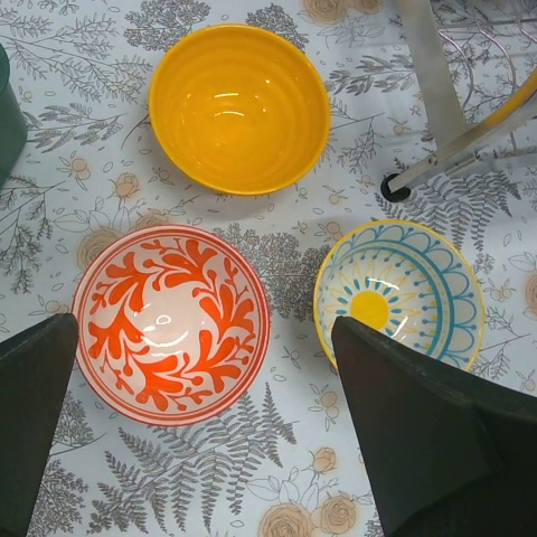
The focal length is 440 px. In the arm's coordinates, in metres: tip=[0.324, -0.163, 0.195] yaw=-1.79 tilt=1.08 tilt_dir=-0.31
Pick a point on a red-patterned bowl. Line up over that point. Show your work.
Red-patterned bowl: at (170, 310)
Where the gripper would land: (170, 341)
Gap right in the picture ≈ -0.001 m
Gap up in the picture ≈ 0.021 m
Picture right, in the arm's axes = (cos(yaw), sin(yaw)) = (cos(-1.79), sin(-1.79)) = (-0.217, -0.976)
Picture up, in the arm's axes = (-sin(yaw), cos(yaw)) = (0.976, -0.217)
Move = gap right * picture right + gap up * picture up = -0.001 * (-0.217, -0.976) + 0.021 * (0.976, -0.217) = (0.021, -0.004) m
New position = tip + move = (0.324, -0.163) + (0.021, -0.004) = (0.345, -0.167) m
Distance to move = sqrt(0.021^2 + (-0.004)^2) = 0.021 m
Lined up before moving (within 0.02 m)? 0.021 >= 0.02, so no
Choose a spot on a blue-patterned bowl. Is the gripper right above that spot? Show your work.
Blue-patterned bowl: at (394, 276)
Where the gripper would land: (170, 341)
Gap right in the picture ≈ 0.170 m
Gap up in the picture ≈ 0.051 m
Picture right, in the arm's axes = (cos(yaw), sin(yaw)) = (cos(-1.79), sin(-1.79)) = (-0.217, -0.976)
Picture up, in the arm's axes = (-sin(yaw), cos(yaw)) = (0.976, -0.217)
Move = gap right * picture right + gap up * picture up = 0.170 * (-0.217, -0.976) + 0.051 * (0.976, -0.217) = (0.013, -0.177) m
New position = tip + move = (0.324, -0.163) + (0.013, -0.177) = (0.337, -0.340) m
Distance to move = sqrt(0.013^2 + (-0.177)^2) = 0.177 m
Lined up (within 0.02 m)? 0.177 >= 0.02, so no
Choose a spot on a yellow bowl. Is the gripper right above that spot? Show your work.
Yellow bowl: at (241, 114)
Where the gripper would land: (170, 341)
Gap right in the picture ≈ 0.051 m
Gap up in the picture ≈ 0.173 m
Picture right, in the arm's axes = (cos(yaw), sin(yaw)) = (cos(-1.79), sin(-1.79)) = (-0.217, -0.976)
Picture up, in the arm's axes = (-sin(yaw), cos(yaw)) = (0.976, -0.217)
Move = gap right * picture right + gap up * picture up = 0.051 * (-0.217, -0.976) + 0.173 * (0.976, -0.217) = (0.158, -0.087) m
New position = tip + move = (0.324, -0.163) + (0.158, -0.087) = (0.482, -0.250) m
Distance to move = sqrt(0.158^2 + (-0.087)^2) = 0.180 m
Lined up (within 0.02 m)? 0.180 >= 0.02, so no
